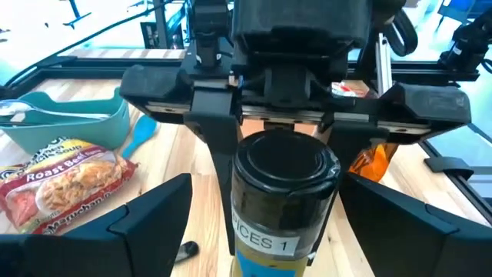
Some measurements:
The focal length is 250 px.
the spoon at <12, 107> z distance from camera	353 mm
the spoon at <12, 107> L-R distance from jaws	left by 348 mm
